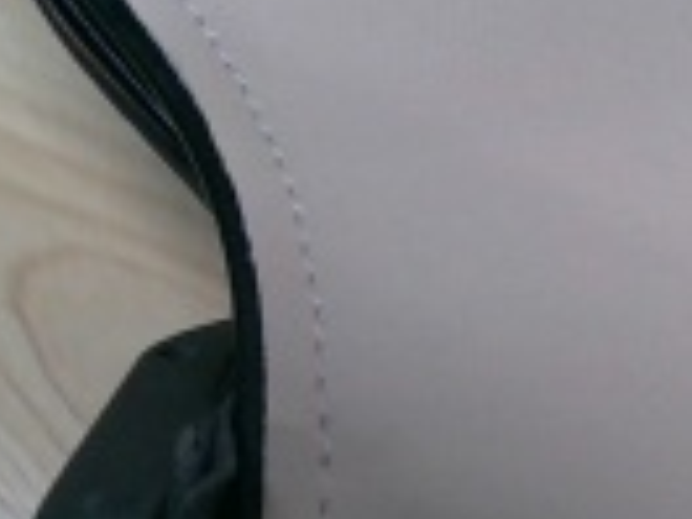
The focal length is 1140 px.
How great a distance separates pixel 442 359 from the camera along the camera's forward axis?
0.244ft

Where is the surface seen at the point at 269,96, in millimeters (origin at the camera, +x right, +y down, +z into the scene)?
(-5, -11, 81)

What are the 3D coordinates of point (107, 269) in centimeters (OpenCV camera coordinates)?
(-3.0, 0.2, 14.8)

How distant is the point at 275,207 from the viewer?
79 mm

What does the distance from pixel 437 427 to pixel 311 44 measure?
29 mm

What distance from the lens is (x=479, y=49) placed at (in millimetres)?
81

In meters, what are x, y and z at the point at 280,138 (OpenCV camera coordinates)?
(-0.004, -0.008, 0.080)

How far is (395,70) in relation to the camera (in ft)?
0.266

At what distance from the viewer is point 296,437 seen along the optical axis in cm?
7.4

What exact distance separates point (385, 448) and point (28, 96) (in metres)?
0.098

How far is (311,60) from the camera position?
0.268 feet

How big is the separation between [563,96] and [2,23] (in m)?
0.100

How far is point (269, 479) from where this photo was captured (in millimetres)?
74

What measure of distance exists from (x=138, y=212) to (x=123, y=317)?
13mm

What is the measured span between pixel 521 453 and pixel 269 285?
20mm

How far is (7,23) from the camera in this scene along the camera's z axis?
0.157 metres

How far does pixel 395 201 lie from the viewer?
78 mm

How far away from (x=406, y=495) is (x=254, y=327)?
0.60 inches
